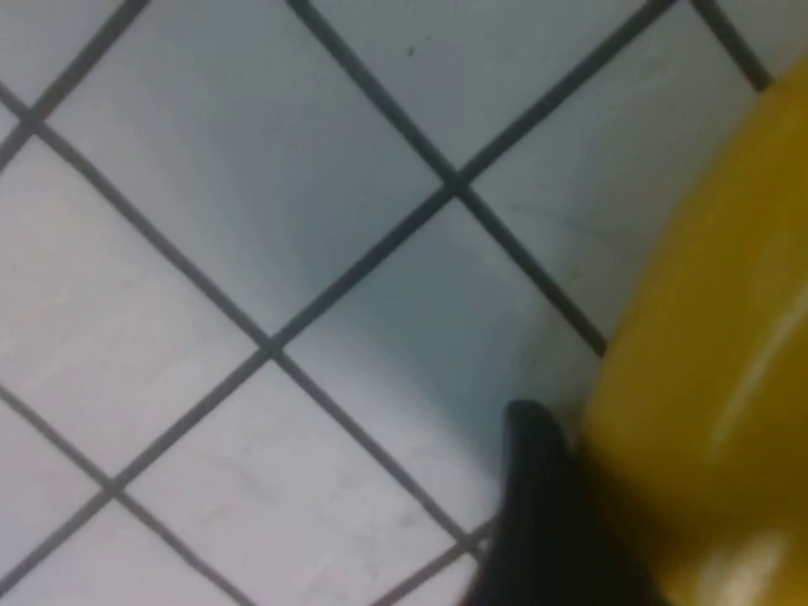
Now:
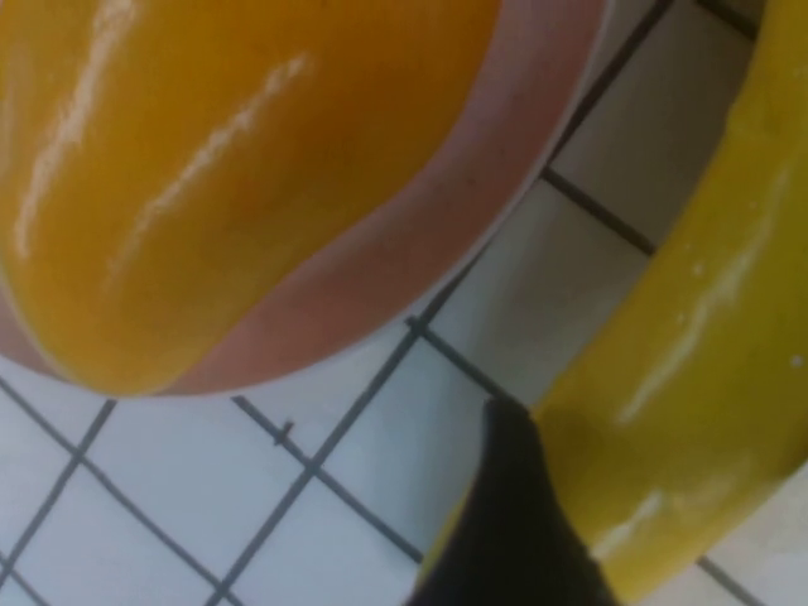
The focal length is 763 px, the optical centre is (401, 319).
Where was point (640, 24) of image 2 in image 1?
out of view
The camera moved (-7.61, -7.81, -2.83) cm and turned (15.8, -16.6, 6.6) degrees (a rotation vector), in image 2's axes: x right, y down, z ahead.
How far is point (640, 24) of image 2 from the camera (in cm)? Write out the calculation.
Match in image 1: out of view, so can't triangulate
Depth by eye ≈ 15.2 cm
